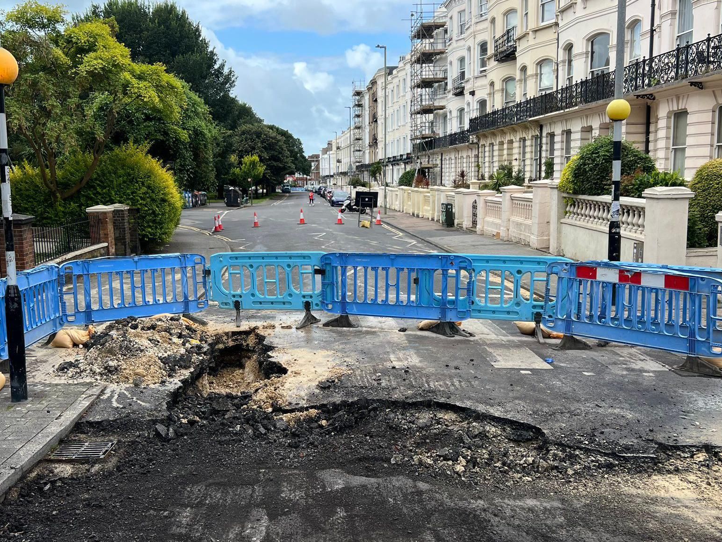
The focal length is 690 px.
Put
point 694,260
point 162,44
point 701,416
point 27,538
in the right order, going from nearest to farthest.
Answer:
1. point 27,538
2. point 701,416
3. point 694,260
4. point 162,44

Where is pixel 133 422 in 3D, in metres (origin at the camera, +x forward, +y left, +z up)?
(6.67, 2.23, -1.48)

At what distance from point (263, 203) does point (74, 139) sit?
1867 inches

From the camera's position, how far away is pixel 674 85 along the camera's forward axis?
2072 centimetres

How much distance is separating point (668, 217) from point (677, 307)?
17.6 feet

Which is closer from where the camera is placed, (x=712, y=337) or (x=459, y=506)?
(x=459, y=506)

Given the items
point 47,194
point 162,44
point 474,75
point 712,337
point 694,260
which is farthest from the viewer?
point 162,44

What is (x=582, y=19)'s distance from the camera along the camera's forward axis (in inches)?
1130

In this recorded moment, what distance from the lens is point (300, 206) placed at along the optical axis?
58098 mm

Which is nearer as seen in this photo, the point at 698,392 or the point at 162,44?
the point at 698,392

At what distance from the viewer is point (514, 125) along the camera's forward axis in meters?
35.9

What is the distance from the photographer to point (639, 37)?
24784mm

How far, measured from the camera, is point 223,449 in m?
6.08

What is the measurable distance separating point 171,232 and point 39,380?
1425cm

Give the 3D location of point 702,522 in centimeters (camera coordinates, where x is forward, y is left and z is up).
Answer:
(491, -232, -172)

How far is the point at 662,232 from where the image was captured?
44.3 feet

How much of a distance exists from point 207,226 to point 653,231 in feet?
80.2

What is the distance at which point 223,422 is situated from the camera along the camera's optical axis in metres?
6.70

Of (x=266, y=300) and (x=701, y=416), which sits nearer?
(x=701, y=416)

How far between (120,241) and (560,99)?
20033mm

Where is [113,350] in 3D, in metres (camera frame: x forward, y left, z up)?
(8.59, 3.14, -1.01)

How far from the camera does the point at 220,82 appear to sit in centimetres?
6475

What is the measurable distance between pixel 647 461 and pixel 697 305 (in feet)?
10.7
